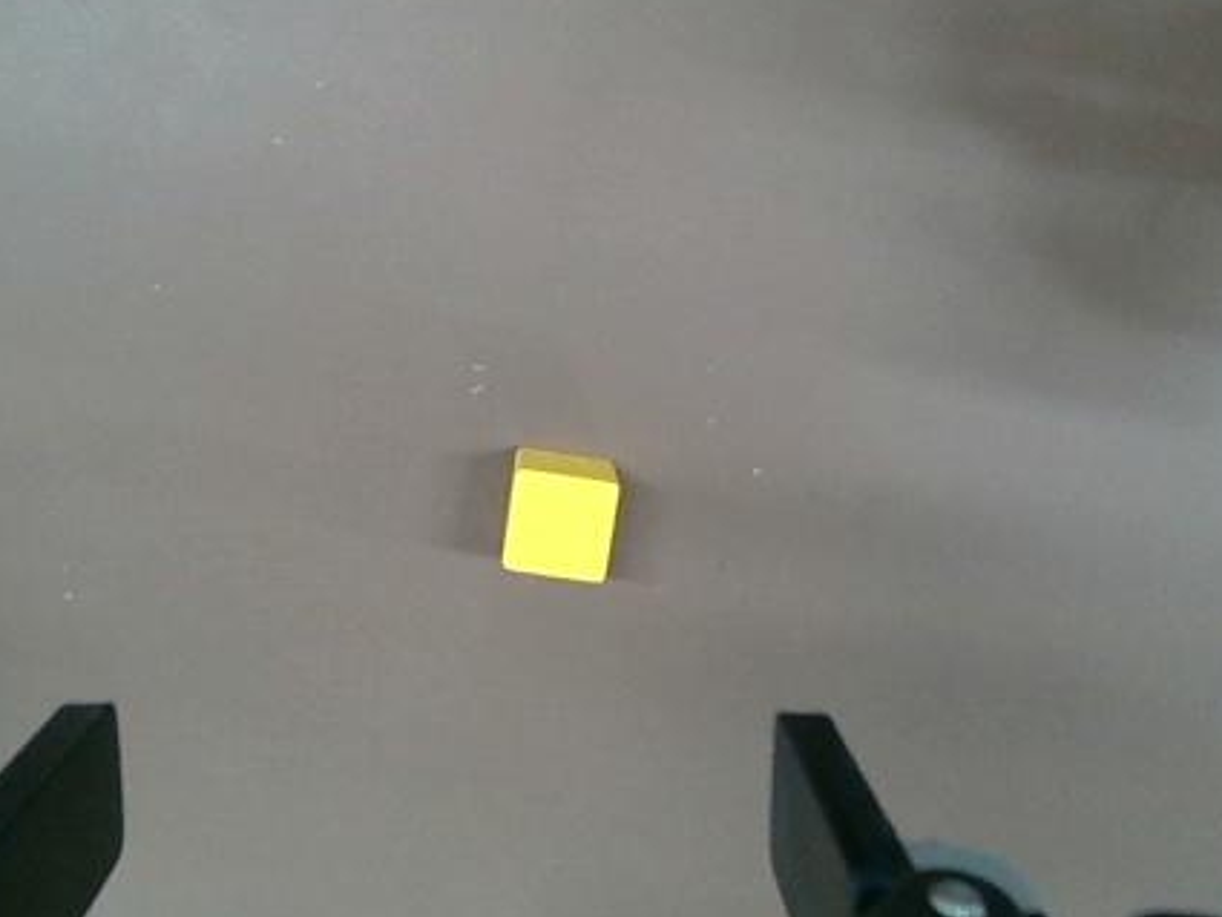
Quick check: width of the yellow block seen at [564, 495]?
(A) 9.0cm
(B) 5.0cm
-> B
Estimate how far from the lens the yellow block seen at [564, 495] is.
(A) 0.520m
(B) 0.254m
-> A
